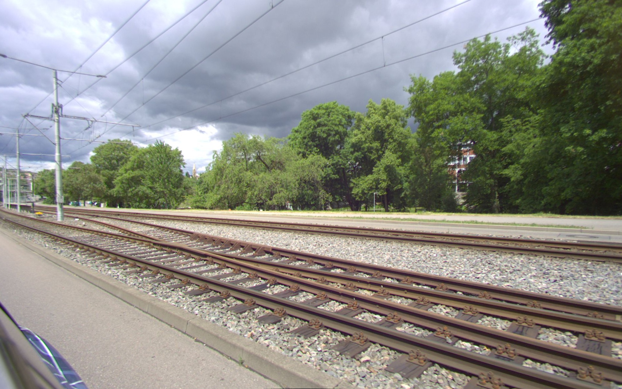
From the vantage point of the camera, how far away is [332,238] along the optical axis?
36.2 ft

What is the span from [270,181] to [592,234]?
30.3 meters

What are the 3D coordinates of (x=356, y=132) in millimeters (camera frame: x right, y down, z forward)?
(7005, -8261, 45196)

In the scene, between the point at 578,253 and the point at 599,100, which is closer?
the point at 578,253

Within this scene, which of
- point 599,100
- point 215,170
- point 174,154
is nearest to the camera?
point 599,100

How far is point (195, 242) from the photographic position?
11.1 m

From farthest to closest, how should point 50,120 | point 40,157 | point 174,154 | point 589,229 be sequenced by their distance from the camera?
point 174,154 → point 40,157 → point 50,120 → point 589,229

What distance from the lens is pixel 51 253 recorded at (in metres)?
8.55

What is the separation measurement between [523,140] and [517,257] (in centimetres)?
2841

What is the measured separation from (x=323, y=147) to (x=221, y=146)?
15.6 metres

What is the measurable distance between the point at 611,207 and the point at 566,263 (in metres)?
37.9

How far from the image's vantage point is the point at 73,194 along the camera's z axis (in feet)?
249

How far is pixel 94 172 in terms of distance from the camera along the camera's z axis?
253 feet

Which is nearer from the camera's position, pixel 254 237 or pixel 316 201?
pixel 254 237

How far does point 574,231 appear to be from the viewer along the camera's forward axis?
11604 mm

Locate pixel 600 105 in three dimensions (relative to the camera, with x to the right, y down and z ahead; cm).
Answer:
(1566, -455, 1720)

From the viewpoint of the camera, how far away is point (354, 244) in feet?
30.2

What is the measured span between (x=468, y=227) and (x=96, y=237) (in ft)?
52.8

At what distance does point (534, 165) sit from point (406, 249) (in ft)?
90.1

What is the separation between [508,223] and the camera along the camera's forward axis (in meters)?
14.2

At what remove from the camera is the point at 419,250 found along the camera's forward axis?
324 inches

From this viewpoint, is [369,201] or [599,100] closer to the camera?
[599,100]

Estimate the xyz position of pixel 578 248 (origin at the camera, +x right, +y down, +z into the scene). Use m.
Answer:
(6.64, 1.30, 7.88)
